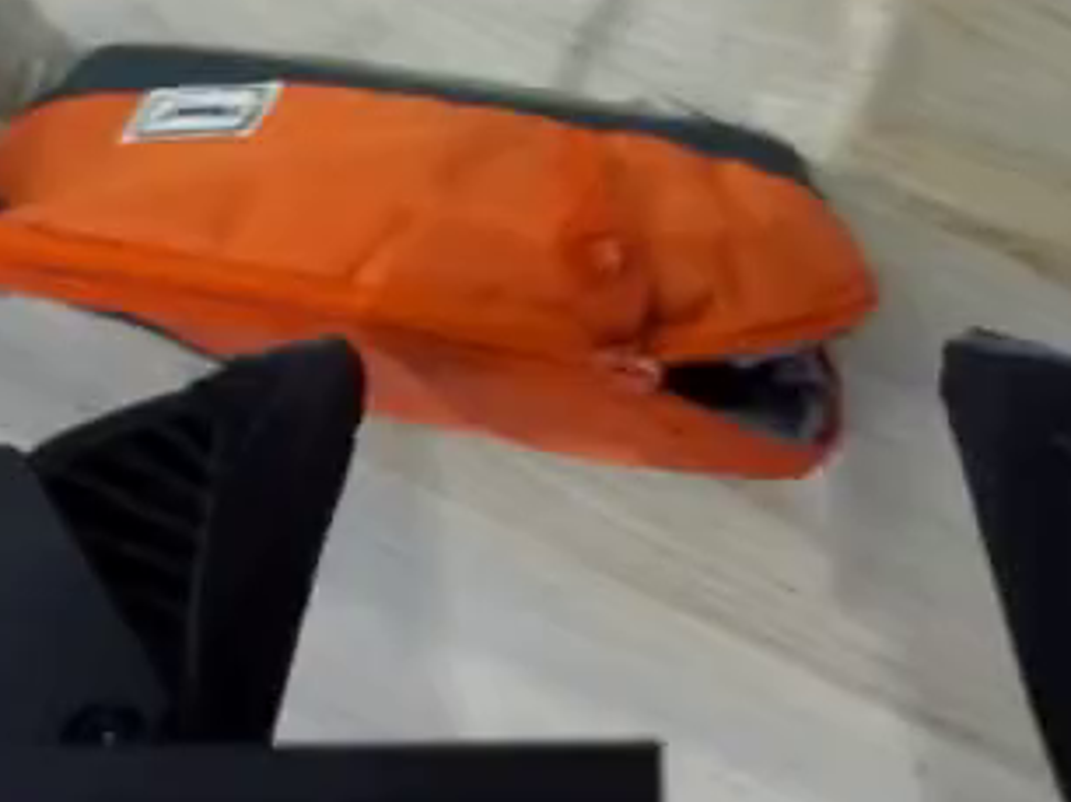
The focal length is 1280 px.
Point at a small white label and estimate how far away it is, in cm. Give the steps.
Position in the image: (201, 110)
Edges: (136, 115), (266, 108)
Size in the image = sqrt((266 - 136)^2 + (115 - 108)^2) = 130 px
True size: about 3.5 cm
Depth = focal length * true size / size in the image = 1280 * 3.5 / 130 = 34.5 cm
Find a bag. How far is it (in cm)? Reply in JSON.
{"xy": [575, 260], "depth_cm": 27.5}
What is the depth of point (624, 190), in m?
0.299
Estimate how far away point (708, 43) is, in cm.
34.5
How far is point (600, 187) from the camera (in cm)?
29.4
